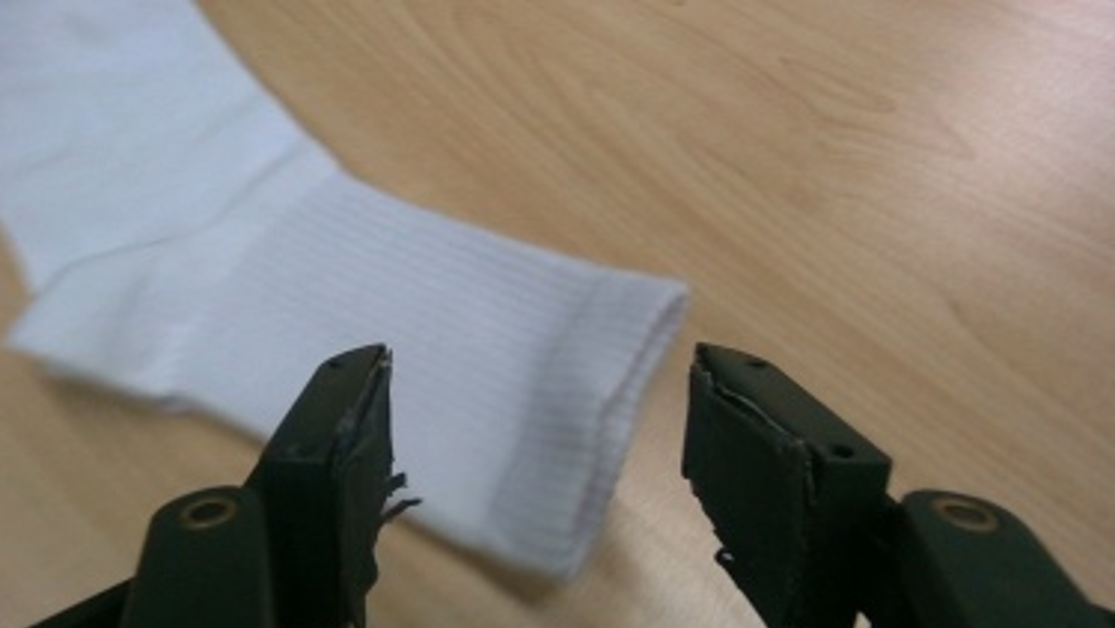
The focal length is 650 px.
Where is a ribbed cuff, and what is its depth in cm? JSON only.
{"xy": [521, 403], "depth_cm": 15.5}
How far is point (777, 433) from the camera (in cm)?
7.4
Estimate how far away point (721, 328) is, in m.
0.164
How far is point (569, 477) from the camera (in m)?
0.142
